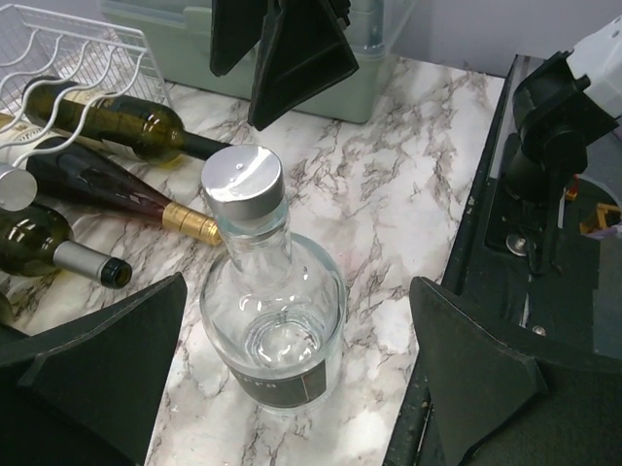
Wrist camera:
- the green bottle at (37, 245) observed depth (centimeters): 35.6
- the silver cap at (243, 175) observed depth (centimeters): 14.9
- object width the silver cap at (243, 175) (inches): 1.2
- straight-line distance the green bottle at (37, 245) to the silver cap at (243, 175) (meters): 0.314
